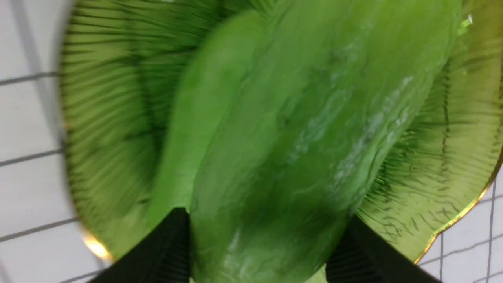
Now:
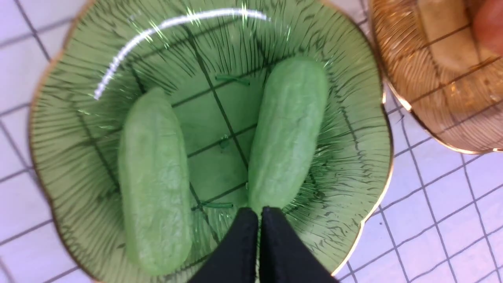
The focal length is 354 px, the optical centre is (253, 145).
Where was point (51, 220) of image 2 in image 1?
[56, 151]
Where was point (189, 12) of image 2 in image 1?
out of view
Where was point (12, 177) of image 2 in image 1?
[14, 82]
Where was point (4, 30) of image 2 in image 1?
out of view
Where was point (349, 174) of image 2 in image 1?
[425, 170]
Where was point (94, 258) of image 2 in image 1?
[110, 214]
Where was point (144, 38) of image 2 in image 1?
out of view
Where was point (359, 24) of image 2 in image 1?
out of view
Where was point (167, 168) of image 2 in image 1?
hidden
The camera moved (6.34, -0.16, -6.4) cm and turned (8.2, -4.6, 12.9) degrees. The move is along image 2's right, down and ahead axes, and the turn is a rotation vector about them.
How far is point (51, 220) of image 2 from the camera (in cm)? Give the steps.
In image 1: (56, 151)
Lens distortion: small
Corrected for the turn = (56, 151) rotated by (-8.2, 4.6, -12.9) degrees = (100, 241)
Parallax in x = 100 - 51 = 49 px
Pixels from centre = 100 - 253 = -153 px
Depth = (focal length * move right - pixels from centre * move ahead) / parallax = (354 * 6.34 - (-153) * (-6.4)) / 49 = (2244.36 - 979.2) / 49 = 1265.16 / 49 = 25.8 cm
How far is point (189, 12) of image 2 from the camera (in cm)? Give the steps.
In image 1: out of view, so can't triangulate
Depth: about 24.2 cm
